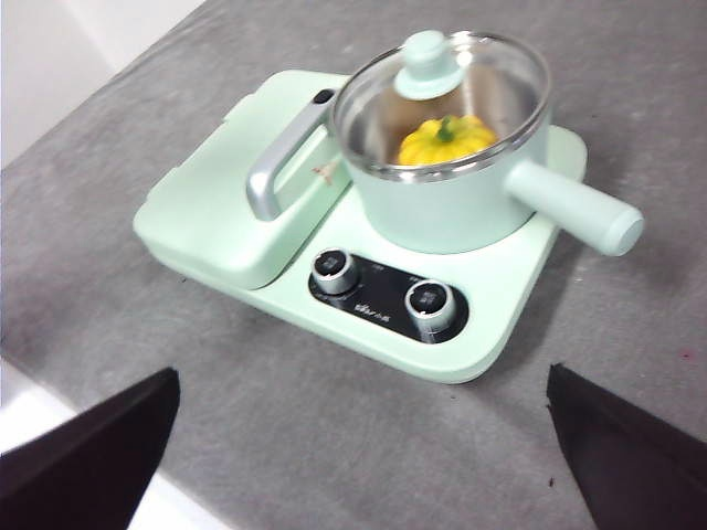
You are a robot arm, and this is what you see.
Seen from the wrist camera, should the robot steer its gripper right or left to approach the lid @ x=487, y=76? right
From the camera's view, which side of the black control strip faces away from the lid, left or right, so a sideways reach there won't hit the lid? left
